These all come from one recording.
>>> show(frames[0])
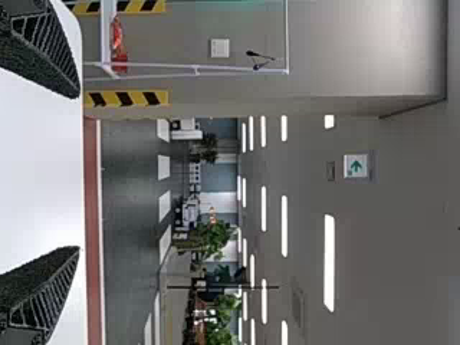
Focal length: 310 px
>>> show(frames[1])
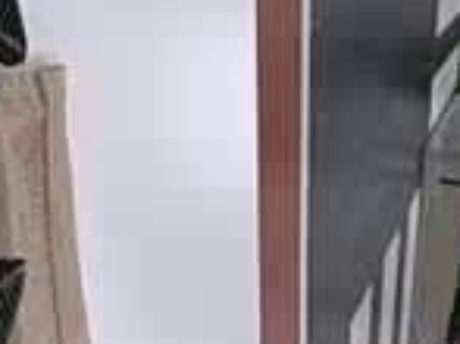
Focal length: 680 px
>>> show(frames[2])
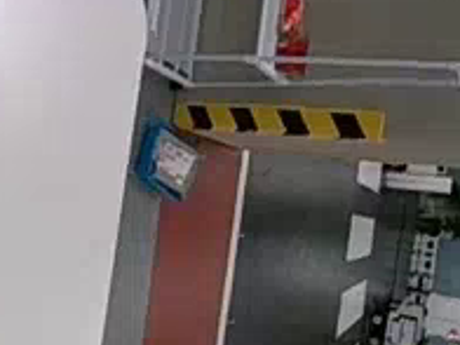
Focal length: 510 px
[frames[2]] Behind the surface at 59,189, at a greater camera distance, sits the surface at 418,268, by 13.9 meters.
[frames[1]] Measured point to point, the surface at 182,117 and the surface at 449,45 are 7.2 meters apart.
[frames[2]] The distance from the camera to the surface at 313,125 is 1.9 meters.
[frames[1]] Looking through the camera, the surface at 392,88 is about 4.8 meters away.
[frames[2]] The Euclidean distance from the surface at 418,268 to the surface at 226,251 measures 12.5 meters.
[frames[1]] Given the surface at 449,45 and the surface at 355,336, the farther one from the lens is the surface at 449,45.
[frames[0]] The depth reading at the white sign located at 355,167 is 3.2 meters.
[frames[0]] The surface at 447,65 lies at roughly 2.2 meters from the camera.
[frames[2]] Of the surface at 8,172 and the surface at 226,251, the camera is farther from the surface at 226,251.
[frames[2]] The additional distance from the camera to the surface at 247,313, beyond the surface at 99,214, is 3.0 meters.
